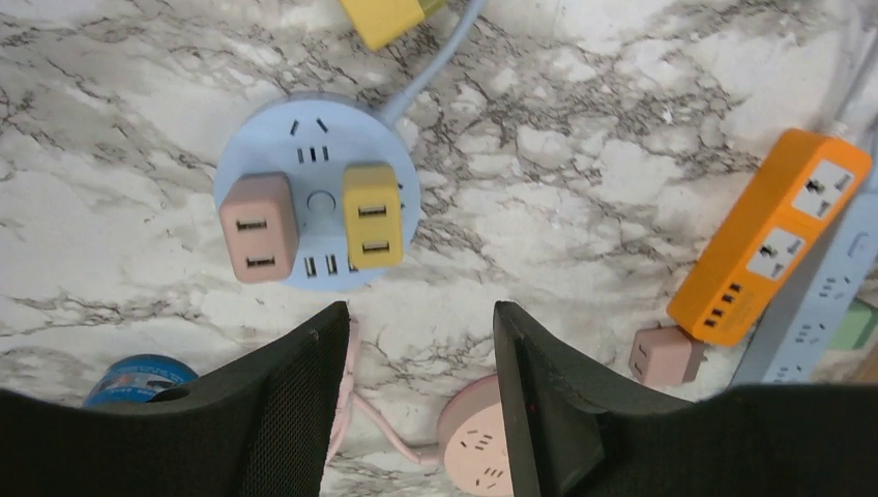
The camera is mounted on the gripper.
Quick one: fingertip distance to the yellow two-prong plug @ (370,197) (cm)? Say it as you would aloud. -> Seven centimetres
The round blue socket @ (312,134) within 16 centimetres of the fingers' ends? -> Yes
